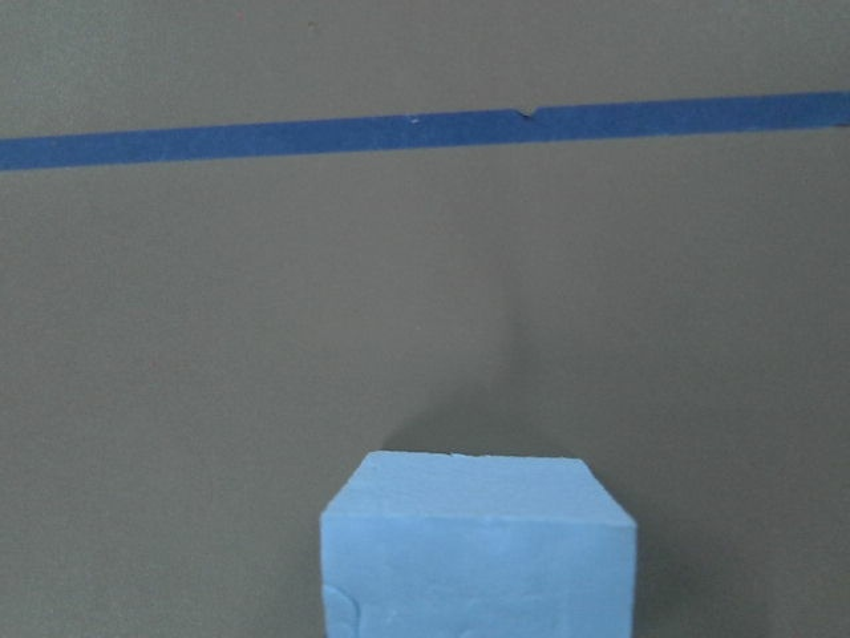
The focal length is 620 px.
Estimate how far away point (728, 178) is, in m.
0.174
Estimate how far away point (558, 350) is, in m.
0.179
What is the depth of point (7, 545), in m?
0.196
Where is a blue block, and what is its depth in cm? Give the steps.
Position in the image: (446, 545)
Endpoints: (322, 544), (635, 544)
Apparent size = 635 - 322 = 313 px
Real size ≈ 5.8 cm
Depth = focal length × real size / apparent size = 620 × 5.8 / 313 = 11.5 cm
